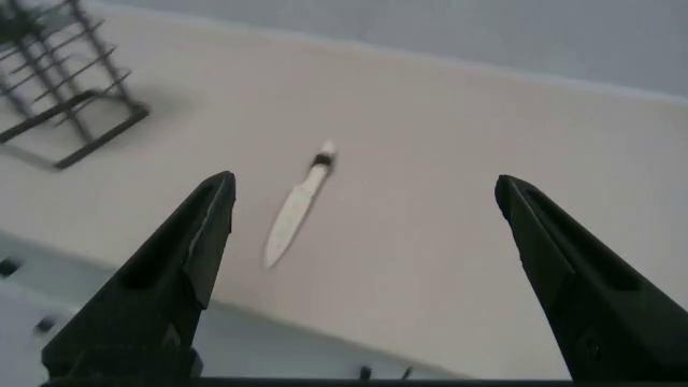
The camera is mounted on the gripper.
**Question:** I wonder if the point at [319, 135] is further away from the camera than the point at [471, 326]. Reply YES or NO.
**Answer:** YES

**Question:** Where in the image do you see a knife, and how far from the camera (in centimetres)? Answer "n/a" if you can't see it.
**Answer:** [299, 204], 41 centimetres

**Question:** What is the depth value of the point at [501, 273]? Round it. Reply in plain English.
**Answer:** The camera is 37 centimetres from the point at [501, 273].

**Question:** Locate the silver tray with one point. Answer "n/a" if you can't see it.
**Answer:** n/a

